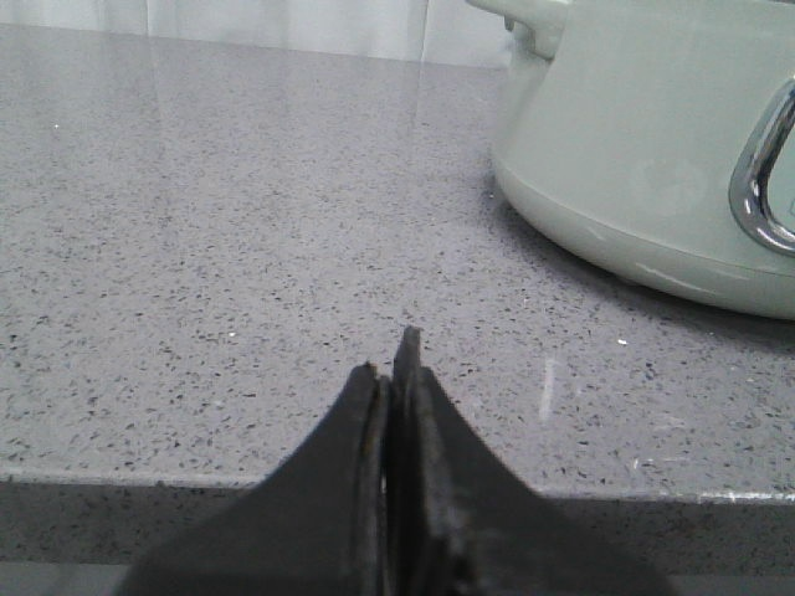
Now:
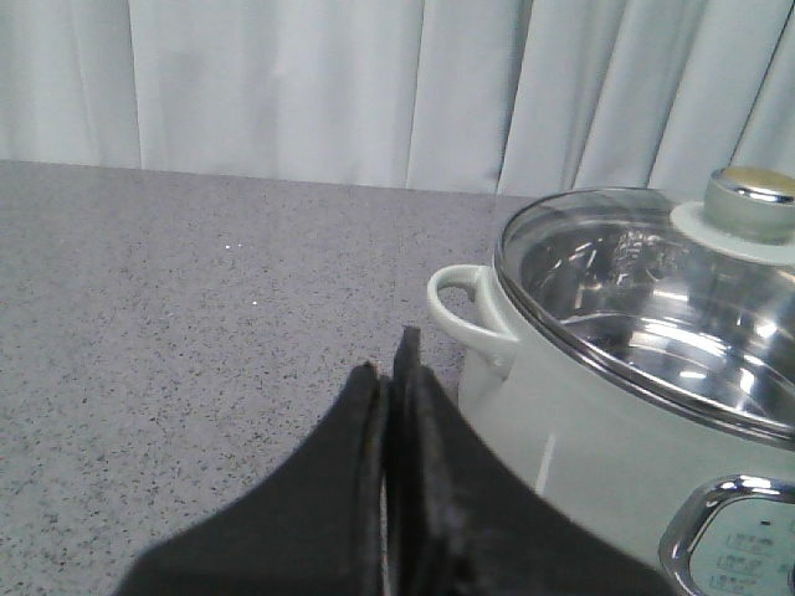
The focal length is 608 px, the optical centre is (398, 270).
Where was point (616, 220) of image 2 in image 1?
out of view
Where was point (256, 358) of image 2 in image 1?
[271, 149]
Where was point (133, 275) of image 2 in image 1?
[140, 94]
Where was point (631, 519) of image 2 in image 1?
[697, 164]
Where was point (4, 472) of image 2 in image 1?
[3, 201]
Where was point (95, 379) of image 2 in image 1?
[101, 151]
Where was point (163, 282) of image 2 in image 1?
[172, 100]
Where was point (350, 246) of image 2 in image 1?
[366, 91]
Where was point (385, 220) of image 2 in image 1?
[402, 78]
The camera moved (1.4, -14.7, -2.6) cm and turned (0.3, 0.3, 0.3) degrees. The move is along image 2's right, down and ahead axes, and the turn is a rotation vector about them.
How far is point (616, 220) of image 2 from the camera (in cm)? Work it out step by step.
Match in image 1: out of view, so can't triangulate
Depth ≈ 42.2 cm
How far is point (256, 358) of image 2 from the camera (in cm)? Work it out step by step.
Match in image 1: (271, 149)
Lens distortion: small
Corrected for the turn = (271, 149) rotated by (-0.3, -0.3, -0.3) degrees = (267, 153)
Parallax in y = 153 − 358 = -205 px
Pixels from centre = 153 − 270 = -117 px
Depth = (focal length × move down − pixels from centre × move ahead) ÷ parallax = (608 × (-14.7) − (-117) × (-2.6)) ÷ (-205) = (-8937.6 − 304.2) ÷ (-205) = -9241.8 ÷ (-205) = 45.1 cm
